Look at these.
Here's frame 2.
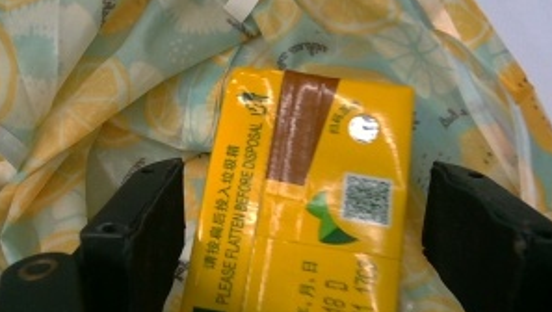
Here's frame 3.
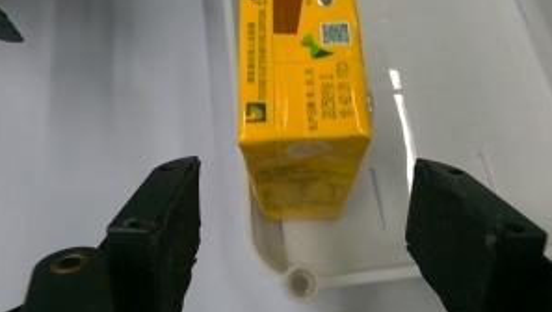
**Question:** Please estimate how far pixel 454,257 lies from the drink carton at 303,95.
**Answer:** About 6.6 centimetres

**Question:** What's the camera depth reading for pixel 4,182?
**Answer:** About 23.6 centimetres

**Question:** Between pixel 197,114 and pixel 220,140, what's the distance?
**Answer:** About 2.3 centimetres

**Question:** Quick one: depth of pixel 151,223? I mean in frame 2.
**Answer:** About 7.5 centimetres

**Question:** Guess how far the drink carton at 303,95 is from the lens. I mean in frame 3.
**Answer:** About 12.6 centimetres

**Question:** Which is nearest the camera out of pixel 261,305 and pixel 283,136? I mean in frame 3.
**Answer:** Pixel 283,136

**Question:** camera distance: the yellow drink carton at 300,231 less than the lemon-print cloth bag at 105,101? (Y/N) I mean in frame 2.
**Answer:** Y

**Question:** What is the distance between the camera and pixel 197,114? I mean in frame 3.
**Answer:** About 25.0 centimetres

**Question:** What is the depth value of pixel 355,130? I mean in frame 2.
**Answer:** About 8.3 centimetres

